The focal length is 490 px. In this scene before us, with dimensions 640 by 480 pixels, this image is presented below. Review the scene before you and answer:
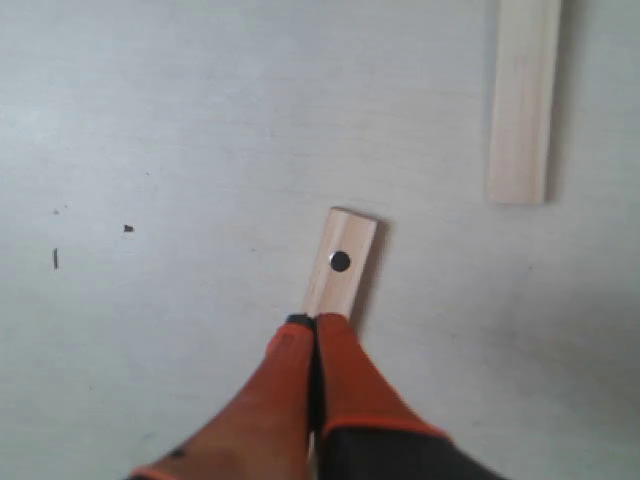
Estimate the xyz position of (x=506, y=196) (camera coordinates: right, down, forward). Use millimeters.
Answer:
(61, -7, 161)

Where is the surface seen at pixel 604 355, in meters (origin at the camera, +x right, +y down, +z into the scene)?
(0.096, 0.046, 0.167)

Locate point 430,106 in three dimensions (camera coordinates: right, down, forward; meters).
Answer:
(0.038, -0.038, 0.168)

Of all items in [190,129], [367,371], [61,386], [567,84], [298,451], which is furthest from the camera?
[61,386]

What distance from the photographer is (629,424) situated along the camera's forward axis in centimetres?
16.9

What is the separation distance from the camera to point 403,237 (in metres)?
0.175

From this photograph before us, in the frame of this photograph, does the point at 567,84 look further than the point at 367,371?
Yes

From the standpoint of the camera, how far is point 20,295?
20.6cm

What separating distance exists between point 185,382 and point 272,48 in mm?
133

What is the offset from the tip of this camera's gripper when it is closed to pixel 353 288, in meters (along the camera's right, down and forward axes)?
(0.013, -0.007, 0.054)

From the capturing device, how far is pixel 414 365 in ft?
0.588

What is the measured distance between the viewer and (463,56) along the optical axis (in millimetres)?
165

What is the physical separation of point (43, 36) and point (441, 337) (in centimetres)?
18.8

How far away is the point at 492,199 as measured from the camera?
16.3 cm

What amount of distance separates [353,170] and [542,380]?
9.8 centimetres

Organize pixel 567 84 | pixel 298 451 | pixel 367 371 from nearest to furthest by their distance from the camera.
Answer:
pixel 298 451 < pixel 367 371 < pixel 567 84

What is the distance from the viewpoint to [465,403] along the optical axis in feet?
0.583

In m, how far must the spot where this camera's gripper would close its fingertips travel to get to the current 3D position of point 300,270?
0.065

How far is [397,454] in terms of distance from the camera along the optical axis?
6.4cm

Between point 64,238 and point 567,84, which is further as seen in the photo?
point 64,238

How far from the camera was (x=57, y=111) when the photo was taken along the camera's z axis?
19.3 centimetres

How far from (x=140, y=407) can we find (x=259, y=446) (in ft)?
0.520

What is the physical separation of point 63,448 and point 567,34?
24.9 centimetres

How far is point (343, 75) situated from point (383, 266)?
2.71 inches

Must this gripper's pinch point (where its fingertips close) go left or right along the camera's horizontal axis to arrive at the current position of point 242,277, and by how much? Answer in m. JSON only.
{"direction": "left", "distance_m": 0.028}

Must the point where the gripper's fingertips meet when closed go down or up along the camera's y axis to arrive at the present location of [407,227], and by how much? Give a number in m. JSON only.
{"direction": "up", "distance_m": 0.029}
